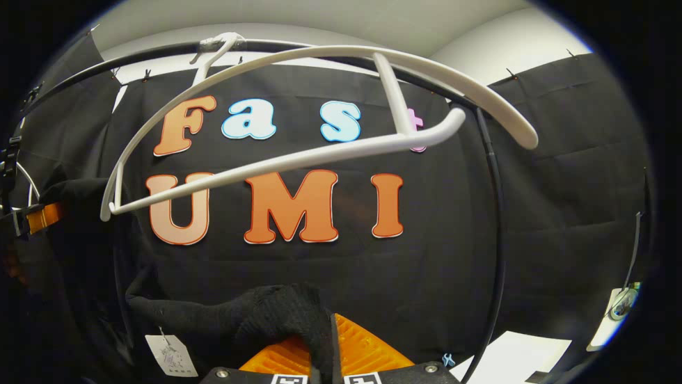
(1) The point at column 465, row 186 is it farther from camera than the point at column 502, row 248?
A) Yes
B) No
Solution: A)
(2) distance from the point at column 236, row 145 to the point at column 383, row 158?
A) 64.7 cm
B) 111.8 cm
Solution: A)
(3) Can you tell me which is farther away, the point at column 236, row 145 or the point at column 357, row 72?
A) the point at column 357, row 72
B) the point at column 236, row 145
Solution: A)
